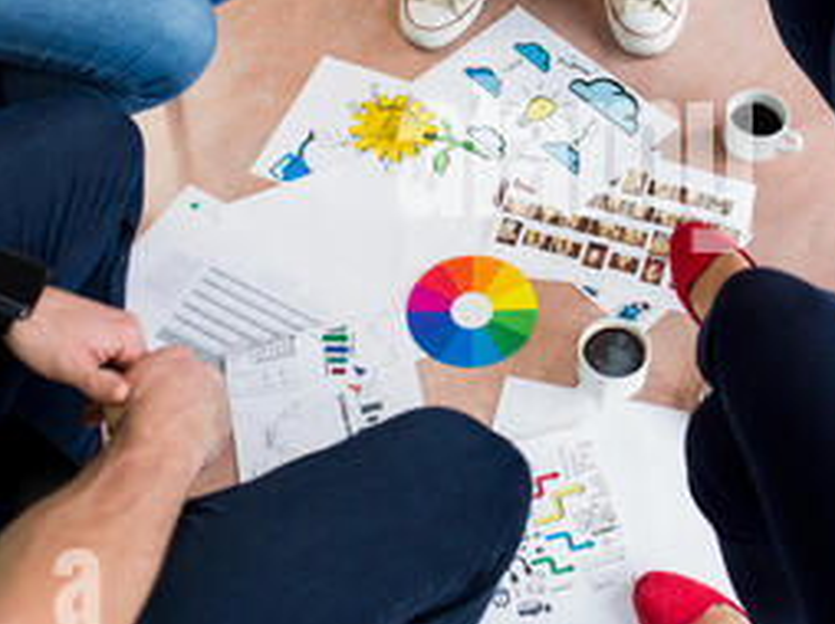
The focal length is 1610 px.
Operator: i need the depth for the line graph printout seen at (208,287)
Answer in feet. Just the number.
Robot: 5.9
Operator: The red shoe seen at (672,609) is how far from the paper with diagram seen at (596,527) in feet? Just the number.
Robot: 0.4
Operator: How far away does the paper with diagram seen at (596,527) sit from the point where this was shot in feet? Just the number.
Robot: 5.5
Operator: How much farther away does the point at (429,64) sit than the red shoe seen at (672,609) in feet? Just the number.
Robot: 1.4
Operator: Quick one: depth of the point at (238,369) in feet? Just the number.
Robot: 5.7
Operator: The point at (626,445): less than 11 feet from camera?
Robot: Yes
Operator: Is the point at (422,149) less than 10 feet from the camera?
Robot: Yes
